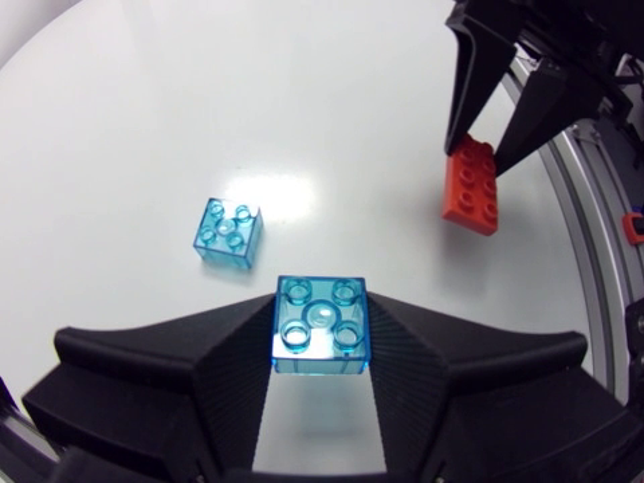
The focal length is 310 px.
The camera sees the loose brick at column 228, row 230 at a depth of 161 millimeters.
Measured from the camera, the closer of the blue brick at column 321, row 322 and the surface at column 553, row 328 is the blue brick at column 321, row 322.
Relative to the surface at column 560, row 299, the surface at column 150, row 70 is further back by 57 millimeters.
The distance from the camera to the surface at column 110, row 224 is 174 millimeters.
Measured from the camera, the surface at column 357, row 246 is 183 millimeters away.
